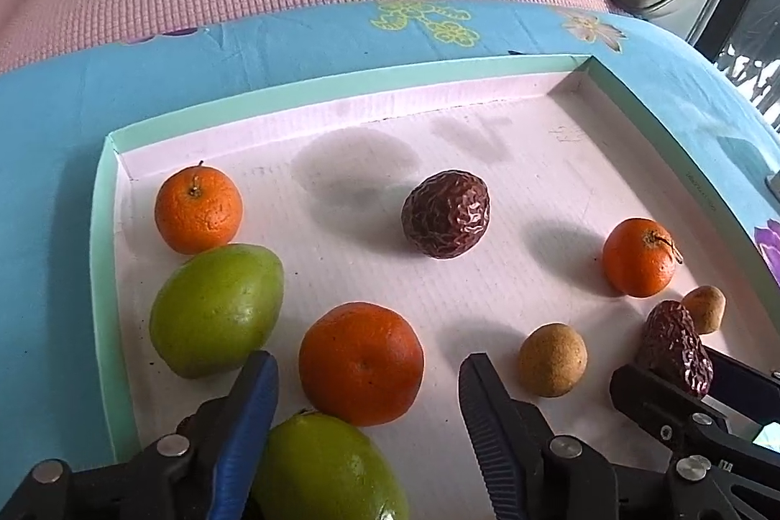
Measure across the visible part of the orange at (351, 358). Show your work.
True size: about 3.7 cm
Opposite edges: (303, 338), (419, 387)
Apparent size = sqrt((419 - 303)^2 + (387 - 338)^2) = 126 px
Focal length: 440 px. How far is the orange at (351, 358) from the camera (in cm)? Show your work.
Depth = focal length * true size / apparent size = 440 * 3.7 / 126 = 12.9 cm
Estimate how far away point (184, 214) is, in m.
0.149
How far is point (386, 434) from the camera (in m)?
0.136
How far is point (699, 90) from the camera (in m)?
0.297
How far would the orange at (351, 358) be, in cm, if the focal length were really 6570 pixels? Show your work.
Depth = focal length * true size / apparent size = 6570 * 3.7 / 126 = 192.9 cm
